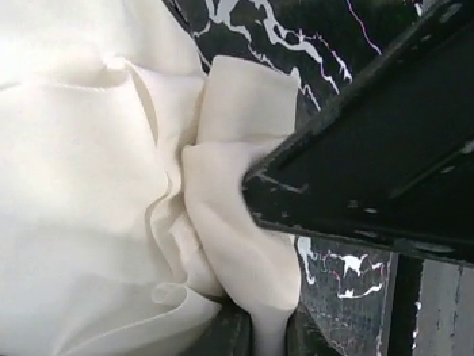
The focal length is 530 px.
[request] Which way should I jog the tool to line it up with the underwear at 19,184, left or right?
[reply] Left
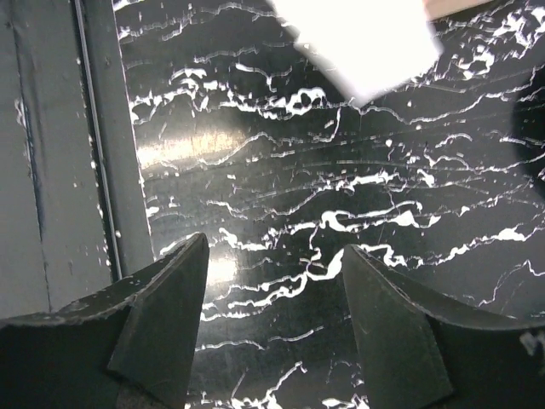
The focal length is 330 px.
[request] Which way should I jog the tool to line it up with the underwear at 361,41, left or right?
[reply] Right
